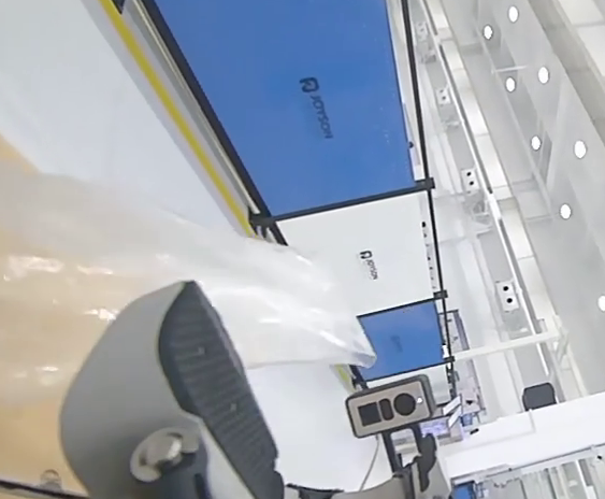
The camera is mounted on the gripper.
For point (441, 300) and point (68, 158), which is farther from the camera? Answer in a sentence. Point (441, 300) is deeper.
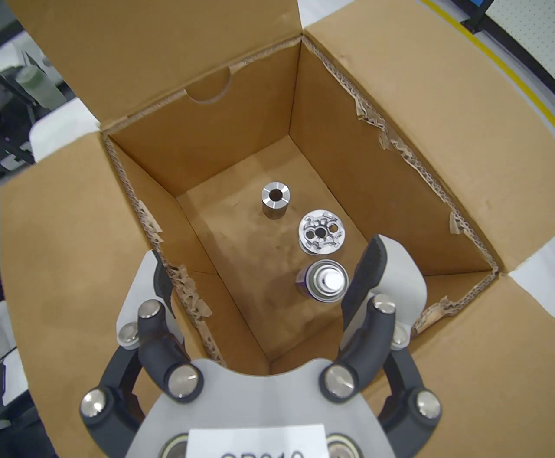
For point (321, 370) and the short metal sleeve near (275, 200), which is farther from the camera? Answer in a sentence. The short metal sleeve near (275, 200) is deeper.
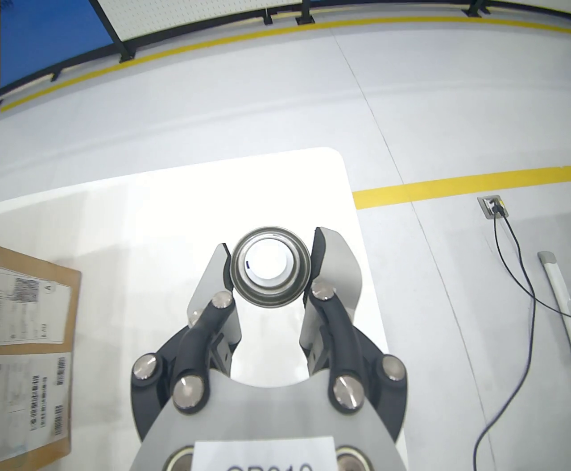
For the bench near (178, 210) and point (388, 216), which is farther from the camera? Answer in a sentence. Point (388, 216) is deeper.
